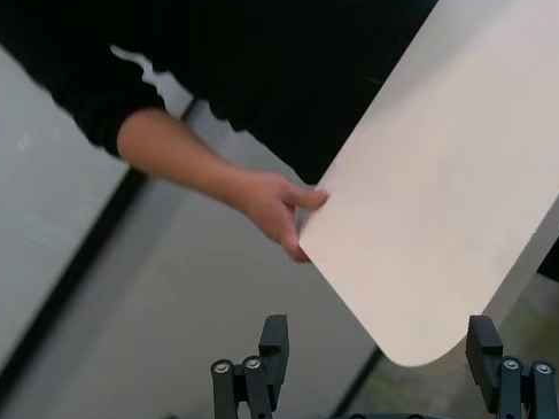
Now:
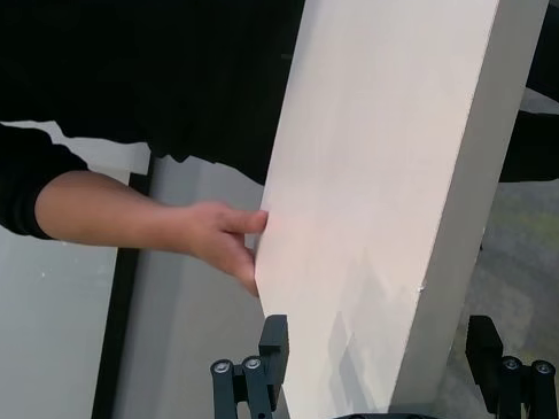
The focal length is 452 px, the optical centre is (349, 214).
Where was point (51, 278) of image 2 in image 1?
[30, 204]
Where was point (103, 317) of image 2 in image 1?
[64, 259]
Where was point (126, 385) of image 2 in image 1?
[57, 333]
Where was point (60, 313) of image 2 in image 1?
[23, 240]
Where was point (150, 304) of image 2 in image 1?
[114, 262]
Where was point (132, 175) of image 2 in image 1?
hidden
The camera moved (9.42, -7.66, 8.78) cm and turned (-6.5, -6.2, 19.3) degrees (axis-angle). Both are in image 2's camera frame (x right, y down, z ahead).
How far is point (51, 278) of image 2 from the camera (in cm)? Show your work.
Match in image 1: (30, 204)
Lens distortion: small
Corrected for the turn = (30, 204) rotated by (6.5, 6.2, -19.3) degrees = (104, 247)
Disparity in x = 104 - 51 = 53 px
Pixels from centre = 104 - 349 = -245 px
Depth = (focal length · move right - pixels from centre · move ahead) / disparity = (452 · 9.42 - (-245) · 8.78) / 53 = (4257.84 - (-2151.1)) / 53 = 6408.94 / 53 = 120.9 cm
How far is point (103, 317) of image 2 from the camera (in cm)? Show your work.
Match in image 1: (64, 259)
Lens distortion: small
Corrected for the turn = (64, 259) rotated by (6.5, 6.2, -19.3) degrees = (151, 285)
Disparity in x = 151 - 103 = 48 px
Pixels from centre = 151 - 349 = -198 px
Depth = (focal length · move right - pixels from centre · move ahead) / disparity = (452 · 9.42 - (-198) · 8.78) / 48 = (4257.84 - (-1738.44)) / 48 = 5996.28 / 48 = 124.9 cm
